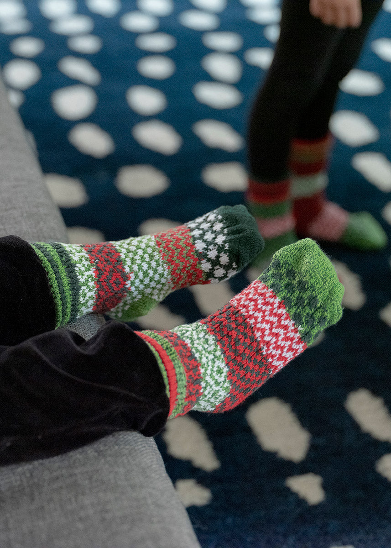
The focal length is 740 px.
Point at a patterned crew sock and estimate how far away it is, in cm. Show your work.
Position in the image: (249, 332)
Edges: (169, 394), (333, 269)
Apparent span = √((333 - 169)² + (394 - 269)²) = 206 px
True span ≈ 19.0 cm
Distance = focal length · true span / apparent span = 740 · 19.0 / 206 = 68.3 cm
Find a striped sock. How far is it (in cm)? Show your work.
Position in the image: (146, 265)
Edges: (51, 291), (259, 236)
Apparent span = √((259 - 51)² + (291 - 236)²) = 215 px
True span ≈ 21.0 cm
Distance = focal length · true span / apparent span = 740 · 21.0 / 215 = 72.3 cm
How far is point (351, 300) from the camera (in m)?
0.92
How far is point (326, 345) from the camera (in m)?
0.88
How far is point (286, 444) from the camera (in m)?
0.80
